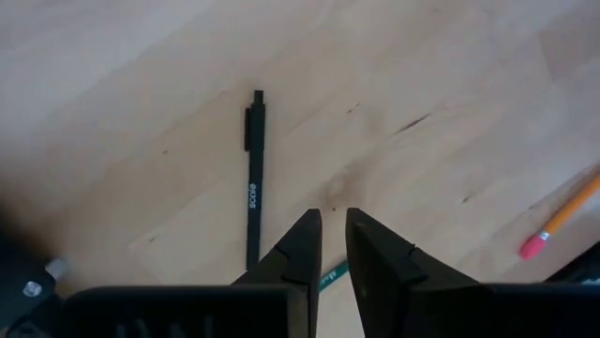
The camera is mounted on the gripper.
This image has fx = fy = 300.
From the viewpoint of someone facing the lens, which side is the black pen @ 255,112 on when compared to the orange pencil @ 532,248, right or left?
right
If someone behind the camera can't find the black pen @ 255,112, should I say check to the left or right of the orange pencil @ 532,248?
left
